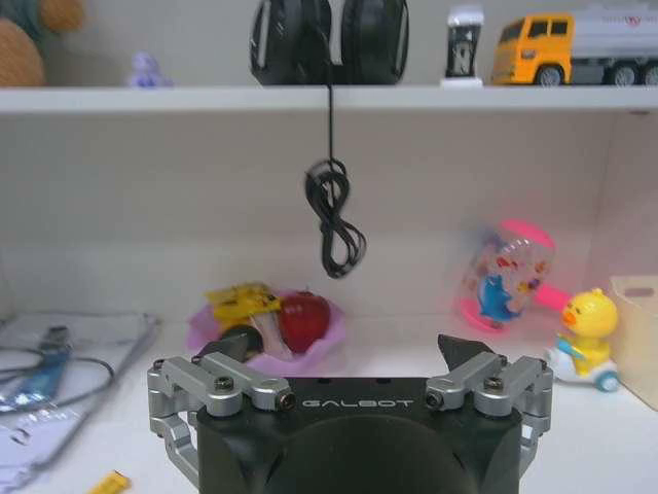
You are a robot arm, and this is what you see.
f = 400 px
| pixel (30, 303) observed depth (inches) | 25.6 |
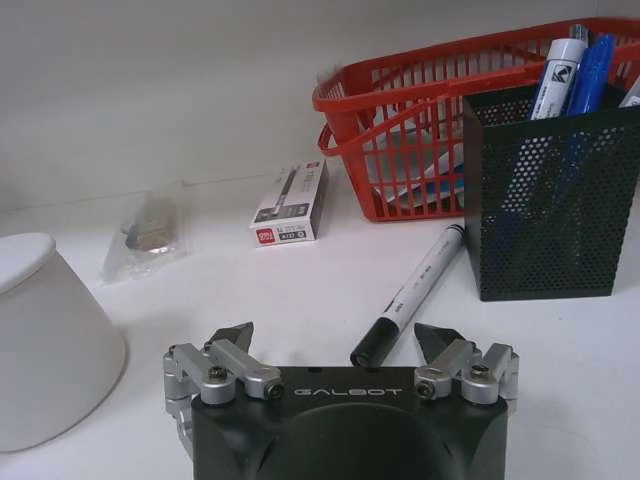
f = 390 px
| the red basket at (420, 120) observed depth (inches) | 10.8 |
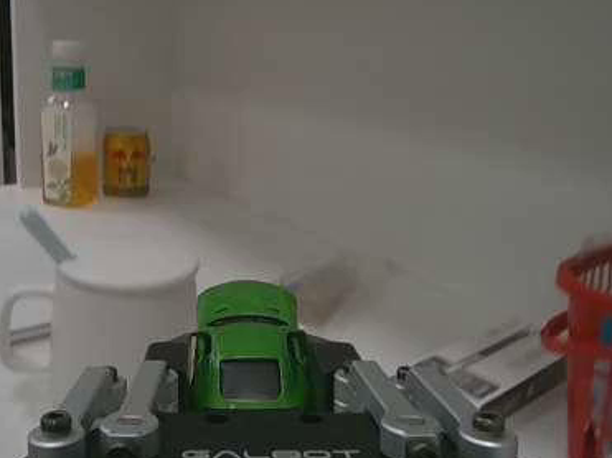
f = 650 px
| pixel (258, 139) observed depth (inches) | 32.4 |
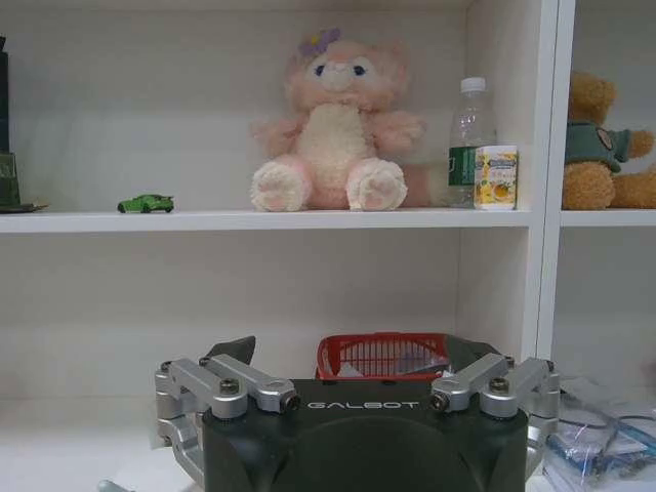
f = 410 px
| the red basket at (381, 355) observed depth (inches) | 28.8 |
